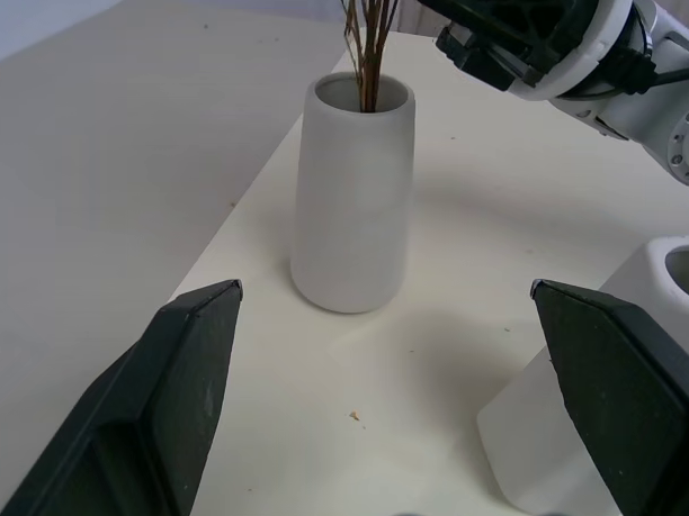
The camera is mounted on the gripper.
Input: how far is the spot at pixel <682, 323> from the taller white vase at pixel <354, 193> in real life
(Unit: m) A rough figure will do. Number only.
Output: 0.16
Input: Need the farther of the spot at pixel <297, 324> and the taller white vase at pixel <354, 193> from the camera.
Output: spot at pixel <297, 324>
Input: Give me the direct distance from the spot at pixel <297, 324> to the spot at pixel <373, 315>. (Unit: m) A rough figure will do. Number only.
Output: 0.05
Input: What is the distance between the camera and the spot at pixel <373, 315>? (Unit: m) A rough figure will do. Number only.
Output: 0.31
